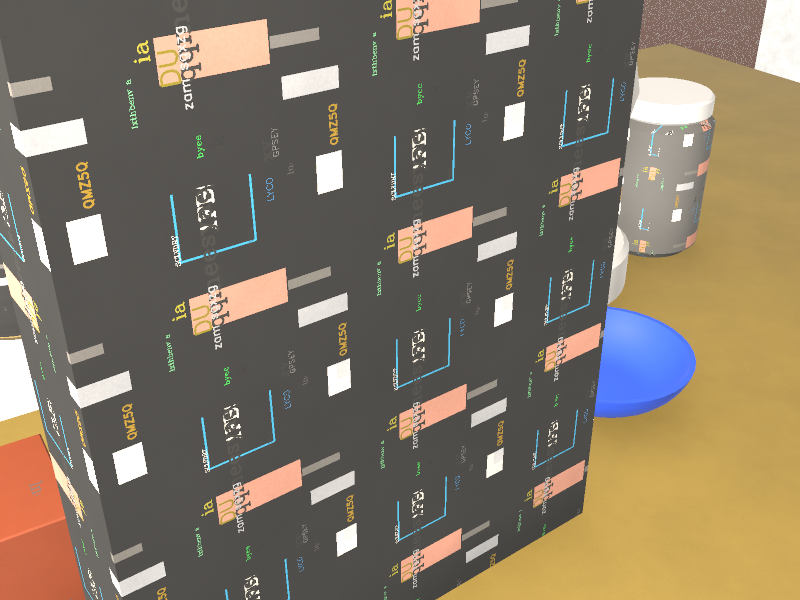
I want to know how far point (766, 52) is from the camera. 338.3 centimeters.
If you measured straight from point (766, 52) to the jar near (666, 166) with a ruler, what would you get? 304.8 centimeters.
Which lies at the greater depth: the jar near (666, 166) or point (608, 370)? The jar near (666, 166).
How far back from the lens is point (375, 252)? 31.5 centimeters.
